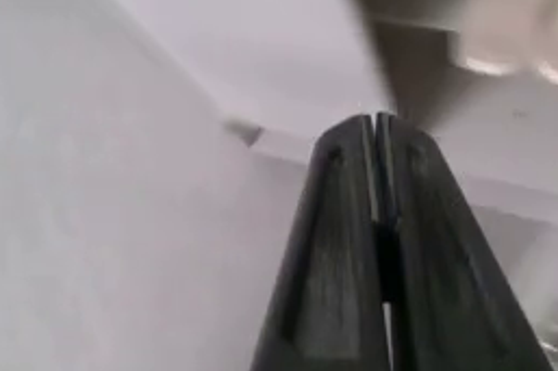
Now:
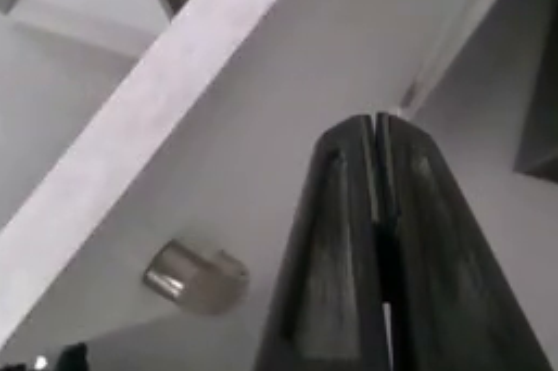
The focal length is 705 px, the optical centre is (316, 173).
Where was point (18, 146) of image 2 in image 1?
[261, 261]
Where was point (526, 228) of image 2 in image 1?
out of view
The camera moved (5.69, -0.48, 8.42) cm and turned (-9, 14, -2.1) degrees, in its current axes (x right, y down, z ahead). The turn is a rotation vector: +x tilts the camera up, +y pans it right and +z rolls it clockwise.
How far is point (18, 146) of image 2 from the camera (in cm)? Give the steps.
Same point in image 1: (261, 261)
Lens distortion: small
With the camera's turn undone = (261, 261) rotated by (9, -14, 2.1) degrees = (80, 145)
Parallax in x = 80 - 18 = 62 px
Pixels from centre = 80 - 316 = -236 px
Depth = (focal length · move right - pixels from centre · move ahead) / parallax = (705 · 5.69 - (-236) · 8.42) / 62 = (4011.45 - (-1987.12)) / 62 = 5998.57 / 62 = 96.8 cm
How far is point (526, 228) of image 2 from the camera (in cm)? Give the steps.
Same point in image 1: out of view, so can't triangulate
Depth ≈ 96.8 cm
